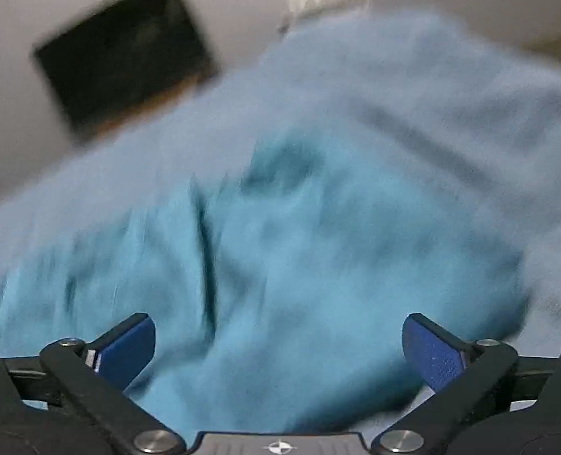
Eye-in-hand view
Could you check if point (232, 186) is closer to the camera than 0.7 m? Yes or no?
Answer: Yes.
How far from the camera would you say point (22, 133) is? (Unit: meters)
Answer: About 1.85 m.
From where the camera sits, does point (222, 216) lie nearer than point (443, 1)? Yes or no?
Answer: Yes.
